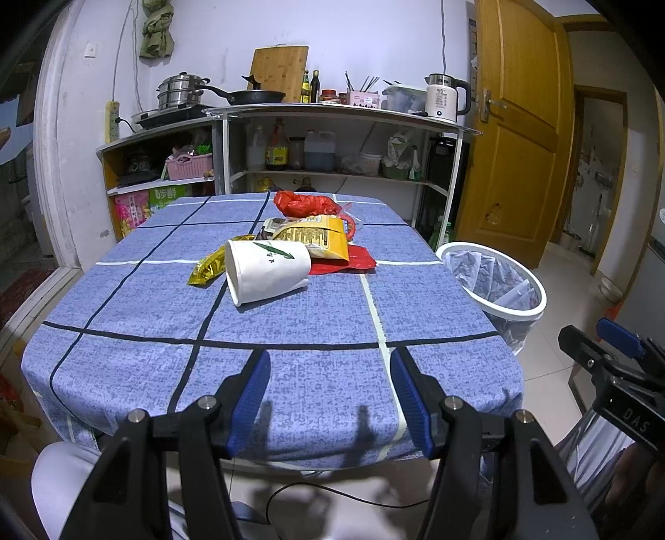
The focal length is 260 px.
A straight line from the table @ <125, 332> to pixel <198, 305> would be 9.1 cm long.
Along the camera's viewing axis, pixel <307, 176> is 130.8 cm out.
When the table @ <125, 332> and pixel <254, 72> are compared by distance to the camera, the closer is the table @ <125, 332>.
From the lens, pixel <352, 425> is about 15.6 cm away.
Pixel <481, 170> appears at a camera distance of 101.8 cm.
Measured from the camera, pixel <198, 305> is 25.0 cm away.
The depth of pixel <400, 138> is 104.3 cm.
